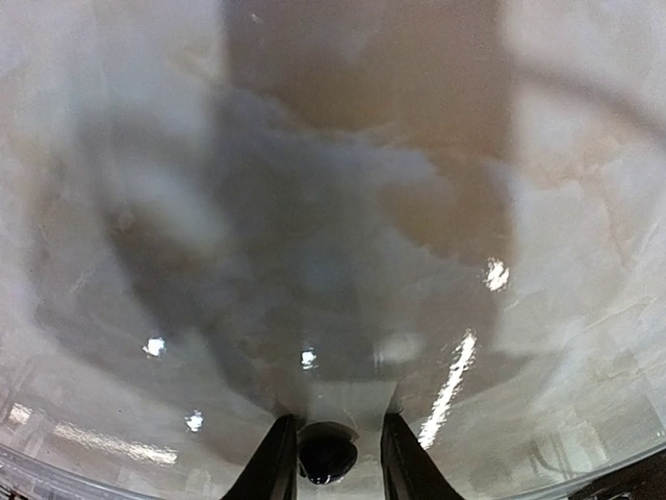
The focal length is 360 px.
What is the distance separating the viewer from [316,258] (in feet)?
0.193

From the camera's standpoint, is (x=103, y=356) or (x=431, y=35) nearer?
(x=431, y=35)

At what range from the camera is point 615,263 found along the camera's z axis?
6.0cm

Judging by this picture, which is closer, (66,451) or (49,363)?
(49,363)

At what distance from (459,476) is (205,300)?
0.140m

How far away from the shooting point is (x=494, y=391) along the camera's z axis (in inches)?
3.37

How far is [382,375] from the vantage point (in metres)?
0.079

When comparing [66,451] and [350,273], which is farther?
[66,451]

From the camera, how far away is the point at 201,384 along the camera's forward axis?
8.2 cm

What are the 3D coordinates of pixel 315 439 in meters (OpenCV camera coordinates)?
(-0.006, 0.057, 0.096)

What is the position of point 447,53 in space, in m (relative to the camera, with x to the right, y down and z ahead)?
(0.015, -0.025, 0.040)

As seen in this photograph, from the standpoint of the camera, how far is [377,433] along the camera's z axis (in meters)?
0.097

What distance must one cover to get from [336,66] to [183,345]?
0.065 meters

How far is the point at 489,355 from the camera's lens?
76 millimetres

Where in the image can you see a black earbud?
(328, 454)

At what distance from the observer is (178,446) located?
10.9cm

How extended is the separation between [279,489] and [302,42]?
0.294 ft
